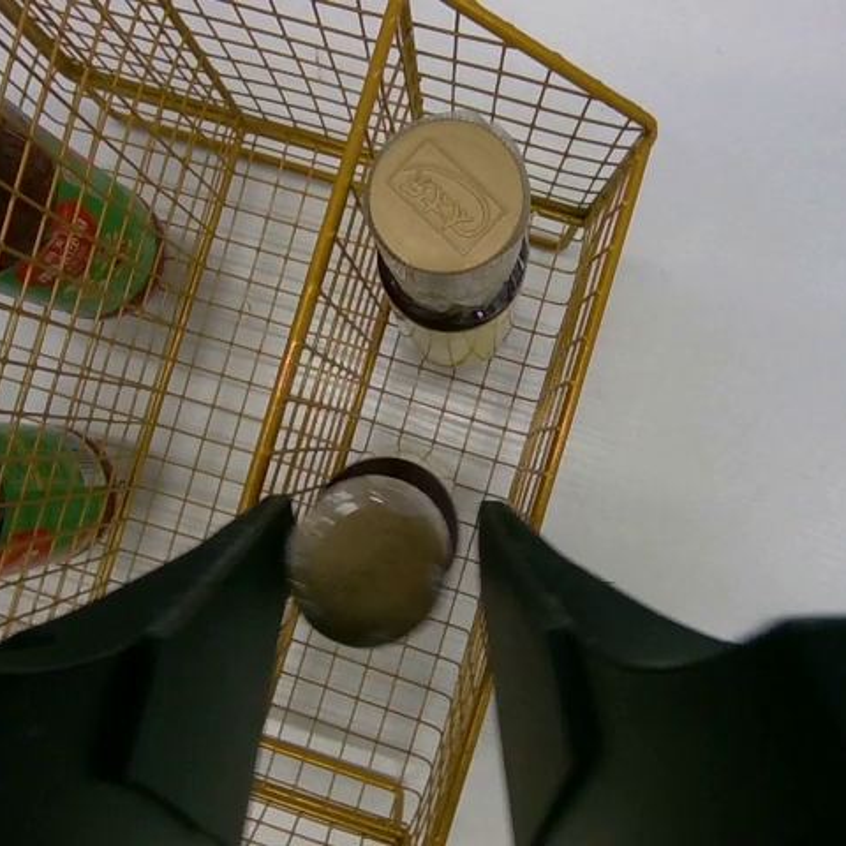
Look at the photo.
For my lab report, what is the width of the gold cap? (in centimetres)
2.8
